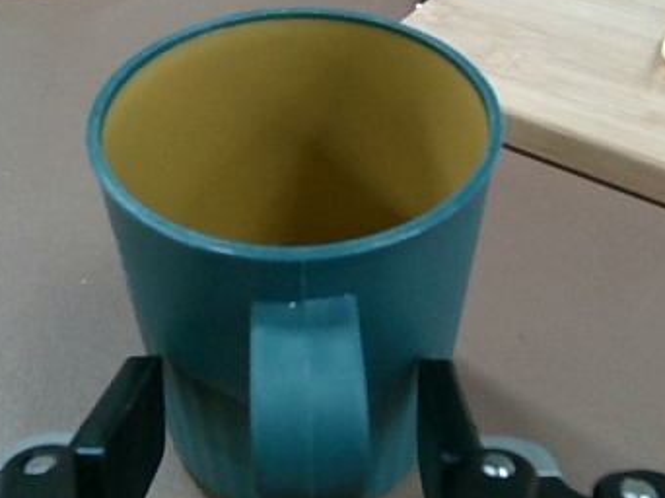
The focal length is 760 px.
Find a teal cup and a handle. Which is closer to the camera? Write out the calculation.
Teal cup: at (292, 160), depth ≈ 19.9 cm
Handle: at (310, 384), depth ≈ 11.0 cm
Depths: 11.0 < 19.9
Closer to the camera: handle
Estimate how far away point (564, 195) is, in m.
0.278
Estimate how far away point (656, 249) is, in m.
0.256
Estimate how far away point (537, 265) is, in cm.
25.0
